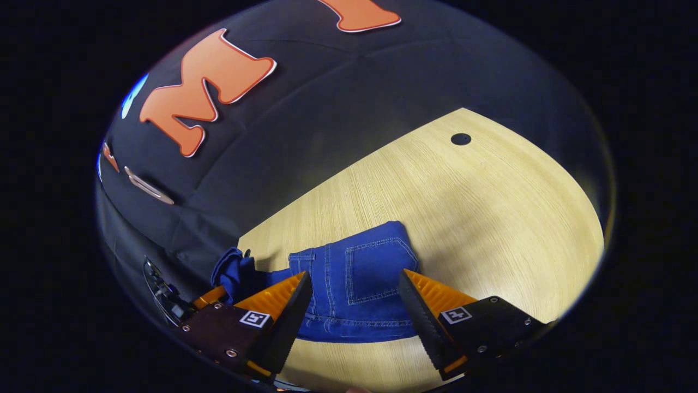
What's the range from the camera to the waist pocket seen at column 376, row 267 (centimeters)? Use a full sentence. Along the camera's viewing axis, the waist pocket seen at column 376, row 267 is 23 cm out.
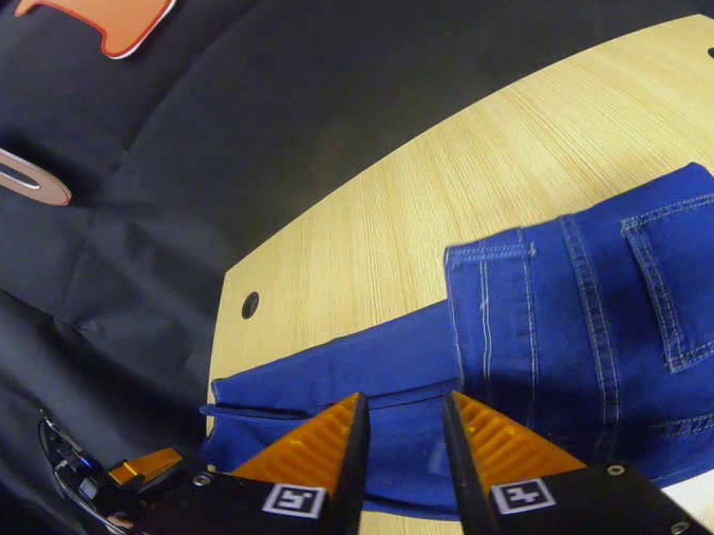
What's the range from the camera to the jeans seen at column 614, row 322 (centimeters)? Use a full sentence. Along the camera's viewing axis, the jeans seen at column 614, row 322 is 14 cm out.
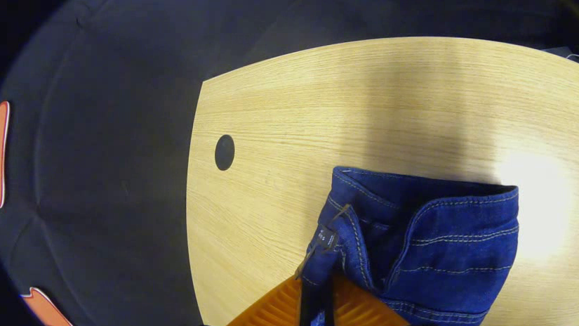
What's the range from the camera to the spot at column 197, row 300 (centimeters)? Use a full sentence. Along the camera's viewing axis, the spot at column 197, row 300 is 39 cm out.
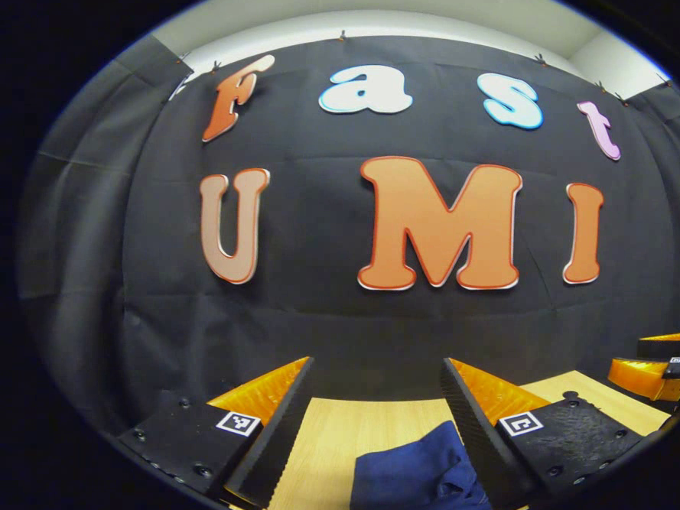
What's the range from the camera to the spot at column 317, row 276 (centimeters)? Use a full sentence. Along the camera's viewing axis, the spot at column 317, row 276 is 49 cm out.
